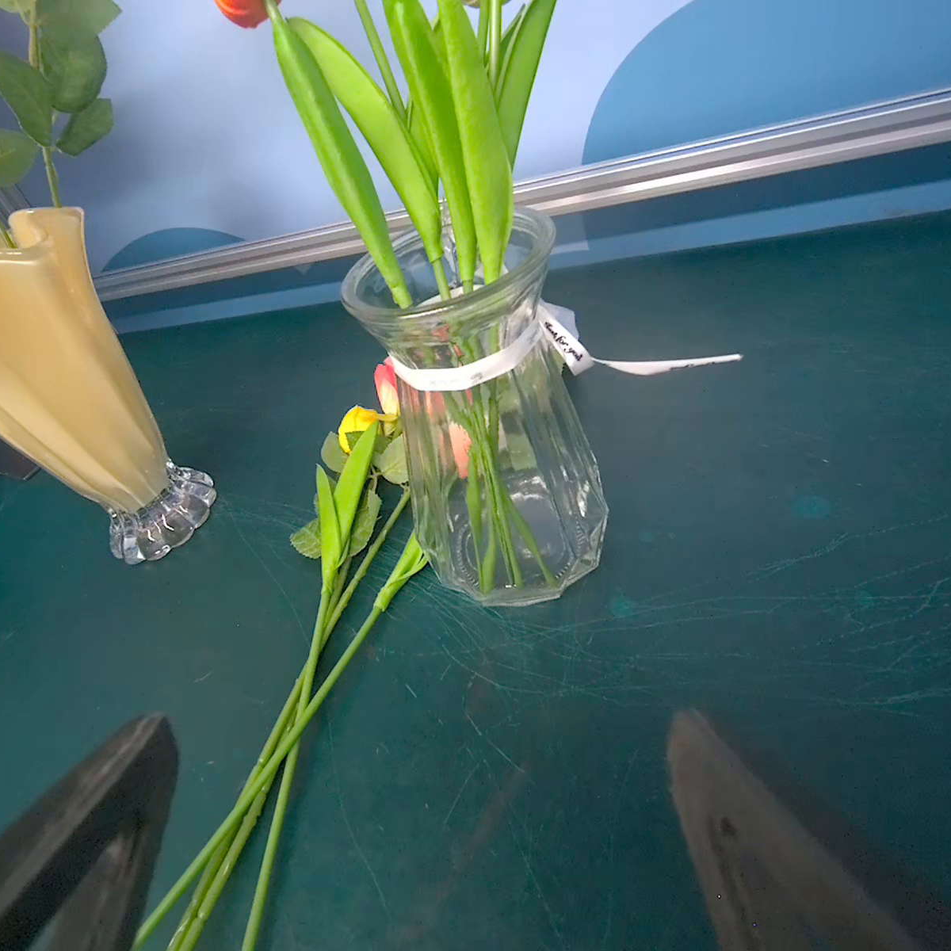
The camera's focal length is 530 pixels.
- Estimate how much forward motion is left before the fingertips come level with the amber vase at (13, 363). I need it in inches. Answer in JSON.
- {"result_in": 9.6}
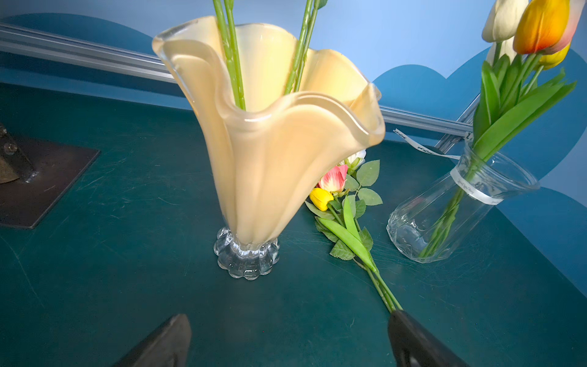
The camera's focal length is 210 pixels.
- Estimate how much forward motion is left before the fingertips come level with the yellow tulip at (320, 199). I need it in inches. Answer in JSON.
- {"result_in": 9.5}
